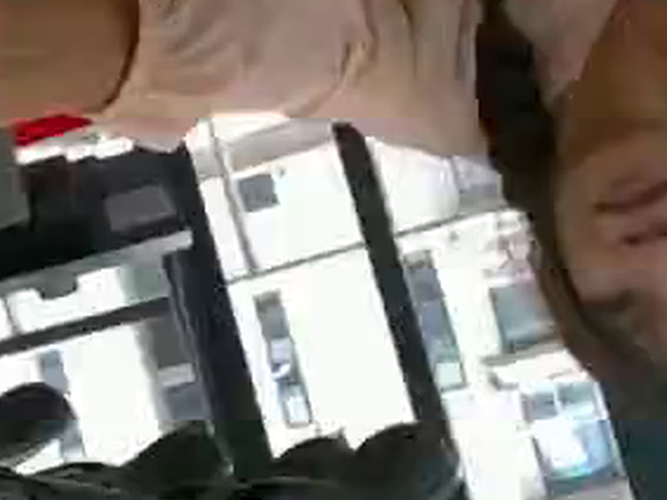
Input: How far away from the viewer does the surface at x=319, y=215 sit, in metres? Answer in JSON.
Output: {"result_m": 3.219}
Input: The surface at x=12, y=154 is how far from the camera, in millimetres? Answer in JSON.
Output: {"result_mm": 1005}
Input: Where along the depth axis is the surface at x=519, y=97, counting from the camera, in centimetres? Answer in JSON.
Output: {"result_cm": 80.2}
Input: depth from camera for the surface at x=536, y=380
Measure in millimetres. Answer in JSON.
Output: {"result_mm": 3134}
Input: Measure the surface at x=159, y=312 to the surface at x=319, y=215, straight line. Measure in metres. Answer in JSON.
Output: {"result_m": 0.591}
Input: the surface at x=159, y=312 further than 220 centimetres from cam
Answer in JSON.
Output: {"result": true}
